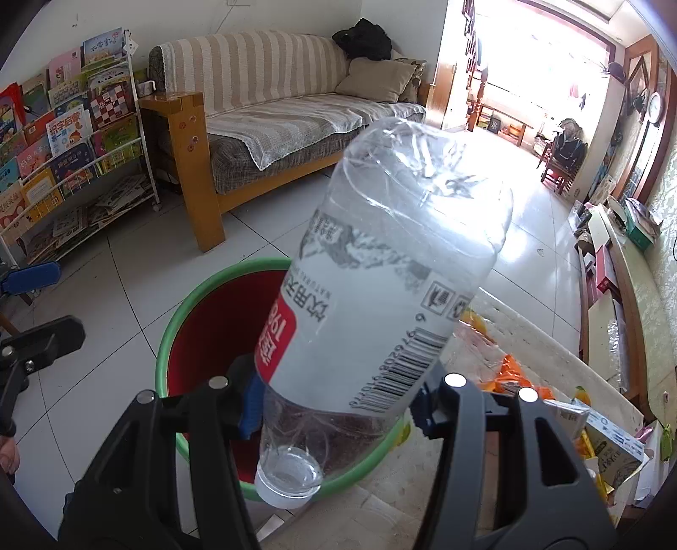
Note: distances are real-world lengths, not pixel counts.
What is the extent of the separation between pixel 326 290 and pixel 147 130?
1453 mm

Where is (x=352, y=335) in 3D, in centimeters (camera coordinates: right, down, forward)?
(0.4, 1.9, 7.0)

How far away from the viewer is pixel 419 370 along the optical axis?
0.241ft

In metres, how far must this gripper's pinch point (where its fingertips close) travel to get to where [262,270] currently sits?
0.18

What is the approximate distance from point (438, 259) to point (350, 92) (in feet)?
6.31

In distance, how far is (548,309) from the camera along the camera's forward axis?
2.968 feet

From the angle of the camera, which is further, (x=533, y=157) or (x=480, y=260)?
(x=533, y=157)

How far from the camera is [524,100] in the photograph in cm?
272.1

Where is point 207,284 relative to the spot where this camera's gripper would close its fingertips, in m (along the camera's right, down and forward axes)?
(-0.140, -0.016, 0.126)

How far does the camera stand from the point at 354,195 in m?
0.07

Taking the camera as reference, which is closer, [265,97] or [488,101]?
[265,97]

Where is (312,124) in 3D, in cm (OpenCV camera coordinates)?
(-10.4, -58.8, 97.4)

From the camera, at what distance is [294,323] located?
0.08 m

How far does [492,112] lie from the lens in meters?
3.31

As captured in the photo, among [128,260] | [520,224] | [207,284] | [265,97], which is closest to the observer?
[207,284]

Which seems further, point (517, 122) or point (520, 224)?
point (517, 122)

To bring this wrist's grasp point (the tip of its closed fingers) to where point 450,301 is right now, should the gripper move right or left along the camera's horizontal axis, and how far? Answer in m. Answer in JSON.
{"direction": "right", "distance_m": 0.031}

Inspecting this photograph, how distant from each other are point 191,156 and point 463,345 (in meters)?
0.85

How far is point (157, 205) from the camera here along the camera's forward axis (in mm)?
1077

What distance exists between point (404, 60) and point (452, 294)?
7.085 feet

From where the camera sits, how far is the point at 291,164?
99.6 centimetres

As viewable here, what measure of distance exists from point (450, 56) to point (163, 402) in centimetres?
267.4

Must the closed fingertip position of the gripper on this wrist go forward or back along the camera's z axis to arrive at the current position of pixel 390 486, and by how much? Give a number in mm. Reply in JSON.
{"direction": "forward", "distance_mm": 35}

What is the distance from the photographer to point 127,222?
1009mm

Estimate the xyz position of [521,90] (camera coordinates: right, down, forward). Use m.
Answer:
(2.890, -2.737, 2.577)

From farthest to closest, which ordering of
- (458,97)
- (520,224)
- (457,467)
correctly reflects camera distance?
1. (458,97)
2. (520,224)
3. (457,467)

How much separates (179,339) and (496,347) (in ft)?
1.21
